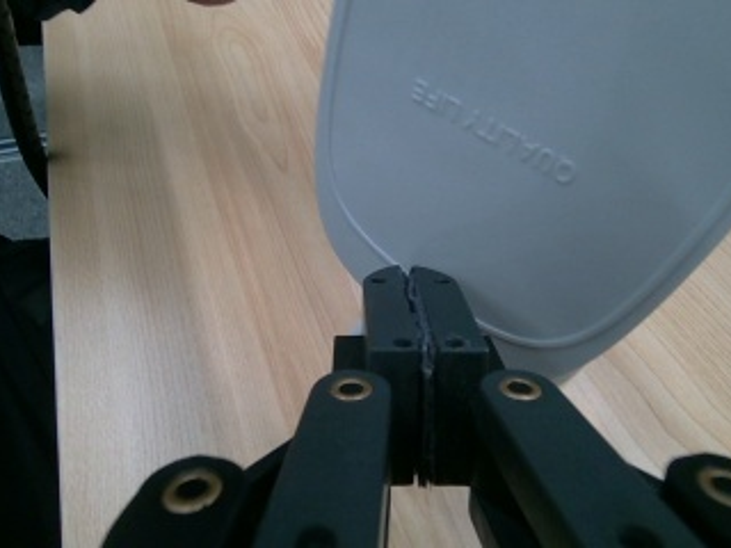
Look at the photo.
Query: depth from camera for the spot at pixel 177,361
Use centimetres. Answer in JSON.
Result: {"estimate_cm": 21.4}
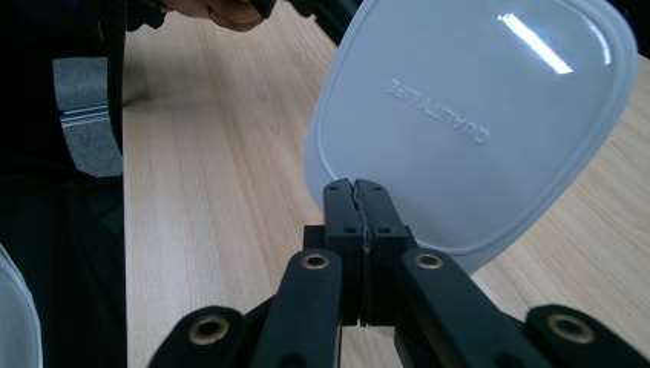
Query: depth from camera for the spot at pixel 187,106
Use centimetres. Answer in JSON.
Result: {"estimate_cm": 31.5}
